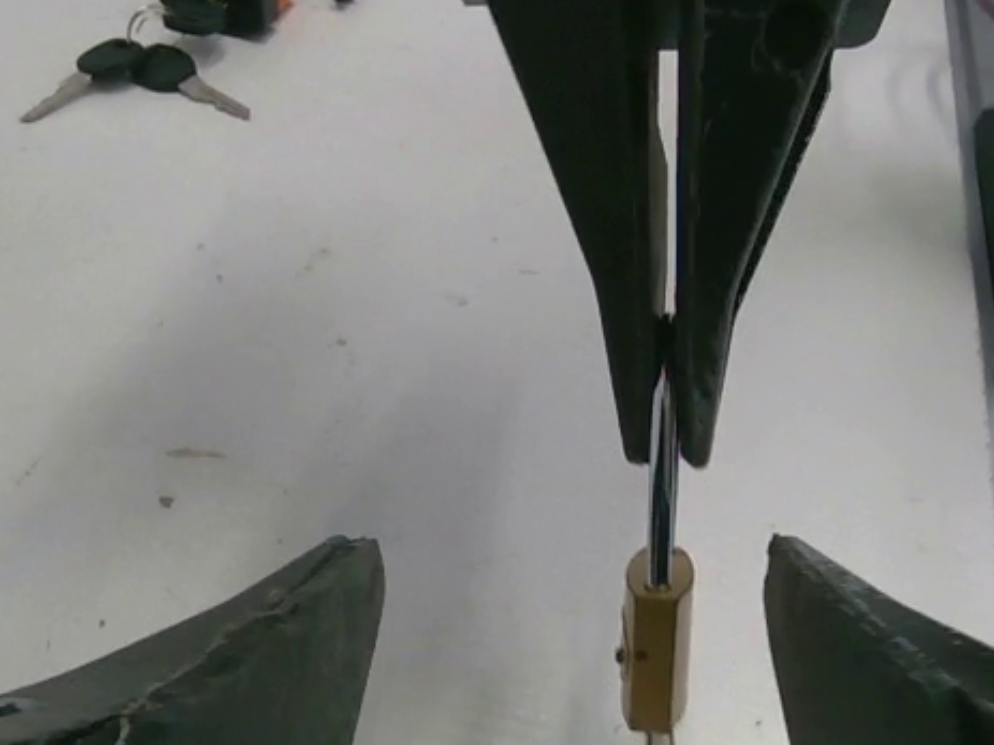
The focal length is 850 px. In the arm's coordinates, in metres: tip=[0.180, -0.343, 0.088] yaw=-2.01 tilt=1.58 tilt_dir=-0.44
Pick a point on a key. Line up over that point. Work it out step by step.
Key: at (110, 61)
Spot straight below the gripper: (523, 713)
Gap right in the picture ≈ -0.171 m
Gap up in the picture ≈ 0.232 m
Picture right, in the arm's axes = (cos(yaw), sin(yaw)) = (cos(-2.01), sin(-2.01)) = (-0.425, -0.905)
Picture up, in the arm's axes = (-sin(yaw), cos(yaw)) = (0.905, -0.425)
Move = gap right × picture right + gap up × picture up = -0.171 × (-0.425, -0.905) + 0.232 × (0.905, -0.425) = (0.283, 0.056) m
Goal = tip + move = (0.180, -0.343) + (0.283, 0.056) = (0.463, -0.287) m
Length of the move = √(0.283² + 0.056²) = 0.288 m
Lined up before moving (within 0.02 m)? 0.288 ≥ 0.02, so no
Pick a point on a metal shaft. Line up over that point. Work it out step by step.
Metal shaft: at (664, 462)
Spot straight below the gripper: (523, 713)
Gap right in the picture ≈ 0.015 m
Gap up in the picture ≈ 0.015 m
Picture right, in the arm's axes = (cos(yaw), sin(yaw)) = (cos(-2.01), sin(-2.01)) = (-0.425, -0.905)
Picture up, in the arm's axes = (-sin(yaw), cos(yaw)) = (0.905, -0.425)
Move = gap right × picture right + gap up × picture up = 0.015 × (-0.425, -0.905) + 0.015 × (0.905, -0.425) = (0.007, -0.020) m
Goal = tip + move = (0.180, -0.343) + (0.007, -0.020) = (0.187, -0.363) m
Length of the move = √(0.007² + (-0.020)²) = 0.021 m
Lined up before moving (within 0.02 m)? 0.021 ≥ 0.02, so no
